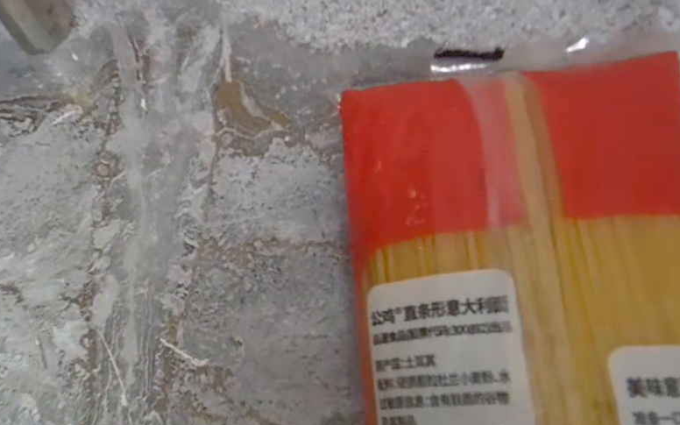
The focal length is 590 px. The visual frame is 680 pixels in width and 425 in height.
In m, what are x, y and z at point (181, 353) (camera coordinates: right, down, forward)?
(-0.050, 0.042, 0.176)

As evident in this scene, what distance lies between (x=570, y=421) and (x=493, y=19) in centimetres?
12.2

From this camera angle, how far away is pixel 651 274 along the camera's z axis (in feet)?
0.518

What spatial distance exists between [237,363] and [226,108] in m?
0.083

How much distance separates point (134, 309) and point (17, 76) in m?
0.106

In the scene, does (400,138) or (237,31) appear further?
(237,31)

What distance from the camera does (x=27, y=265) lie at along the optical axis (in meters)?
0.186

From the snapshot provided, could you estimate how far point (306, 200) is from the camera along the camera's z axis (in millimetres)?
193

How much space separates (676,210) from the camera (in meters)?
0.165

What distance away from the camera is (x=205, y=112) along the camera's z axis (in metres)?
0.205

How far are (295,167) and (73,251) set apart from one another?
0.081 metres

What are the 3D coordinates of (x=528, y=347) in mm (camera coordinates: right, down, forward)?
(40, 30, 149)

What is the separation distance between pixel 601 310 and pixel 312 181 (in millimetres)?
85

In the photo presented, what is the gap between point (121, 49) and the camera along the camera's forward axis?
0.706 ft

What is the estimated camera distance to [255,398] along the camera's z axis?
0.562 feet

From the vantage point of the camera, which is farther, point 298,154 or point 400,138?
point 298,154

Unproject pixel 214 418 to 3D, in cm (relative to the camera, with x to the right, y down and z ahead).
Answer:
(-3.8, 5.8, 16.9)

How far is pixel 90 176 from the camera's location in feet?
0.647

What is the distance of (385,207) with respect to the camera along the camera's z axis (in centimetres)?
16.7

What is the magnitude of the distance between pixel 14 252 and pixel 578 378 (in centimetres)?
17.2
